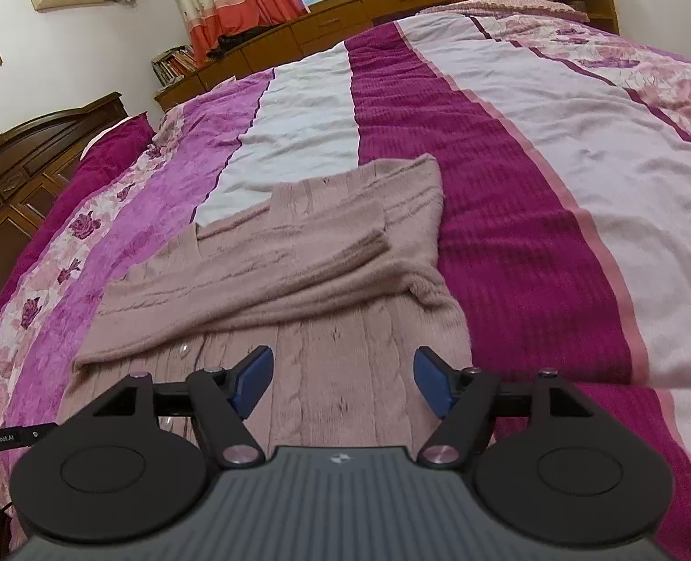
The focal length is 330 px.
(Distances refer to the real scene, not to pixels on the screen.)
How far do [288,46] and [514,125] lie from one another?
2250 mm

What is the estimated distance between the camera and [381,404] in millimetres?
184

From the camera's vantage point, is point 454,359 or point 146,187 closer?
point 454,359

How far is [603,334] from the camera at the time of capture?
0.501 feet

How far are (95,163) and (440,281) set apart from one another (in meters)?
1.406

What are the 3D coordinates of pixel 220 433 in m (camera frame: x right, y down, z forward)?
(-0.026, 0.032, 0.062)

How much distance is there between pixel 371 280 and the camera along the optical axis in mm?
227

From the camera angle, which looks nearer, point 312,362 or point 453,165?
point 312,362

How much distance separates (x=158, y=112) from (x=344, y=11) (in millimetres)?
1613

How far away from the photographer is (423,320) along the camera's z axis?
20.4cm

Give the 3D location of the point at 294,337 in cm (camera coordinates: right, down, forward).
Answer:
(-3.7, 4.1, 24.0)

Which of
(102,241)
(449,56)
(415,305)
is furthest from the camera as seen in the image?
(102,241)

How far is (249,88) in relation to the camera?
1.032 m

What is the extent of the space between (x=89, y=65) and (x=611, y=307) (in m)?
2.673

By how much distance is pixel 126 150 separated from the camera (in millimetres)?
1127

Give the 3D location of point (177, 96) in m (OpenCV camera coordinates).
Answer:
(-1.306, -1.420, 2.108)

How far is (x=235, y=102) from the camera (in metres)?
0.969

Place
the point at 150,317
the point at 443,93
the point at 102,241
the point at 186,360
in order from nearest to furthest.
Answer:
the point at 186,360
the point at 150,317
the point at 443,93
the point at 102,241

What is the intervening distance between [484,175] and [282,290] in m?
0.207

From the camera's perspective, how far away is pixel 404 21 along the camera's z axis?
0.814 m

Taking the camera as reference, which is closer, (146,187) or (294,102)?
(294,102)

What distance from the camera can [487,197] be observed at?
10.41 inches

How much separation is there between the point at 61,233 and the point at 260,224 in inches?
34.30
